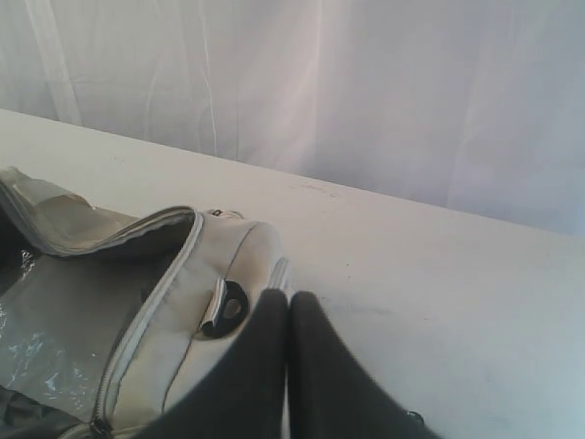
> Need depth of the point at column 448, row 124 from the camera.
a: 474 mm
b: 760 mm
b
> Tell me the distance from the viewpoint to the point at column 101, row 396.
a: 92 mm
b: 305 mm
c: 167 mm
d: 50 mm
b
> Compare the depth of the point at column 218, row 172 and the point at column 127, row 110. Which is farther?
a: the point at column 127, row 110
b: the point at column 218, row 172
a
> I'd like the distance from the camera to the point at column 449, row 405.
a: 135 mm
b: 509 mm
c: 262 mm
b
> Please compute the straight-line distance between the point at column 448, row 124 and the point at column 127, row 110.
a: 646 mm
b: 399 mm
a
> Checking: how far is the point at column 237, row 185 from my camera right now?
a: 813 mm
b: 2805 mm
c: 1510 mm
d: 438 mm
a
> Give me the direct distance from the point at column 449, row 405 to the point at column 218, row 172.
a: 925 mm
b: 1656 mm
c: 517 mm
d: 288 mm
c
